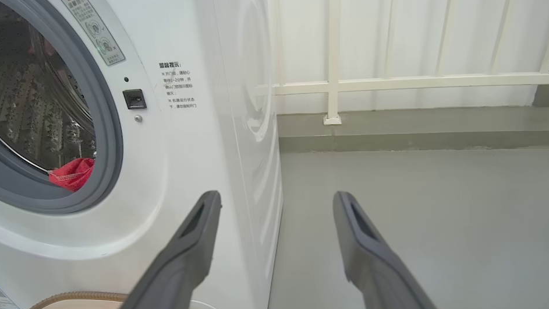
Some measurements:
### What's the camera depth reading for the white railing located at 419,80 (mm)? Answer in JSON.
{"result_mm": 1174}

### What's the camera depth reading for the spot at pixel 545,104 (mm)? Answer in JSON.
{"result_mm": 1274}

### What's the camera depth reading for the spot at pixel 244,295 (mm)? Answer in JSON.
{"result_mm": 438}

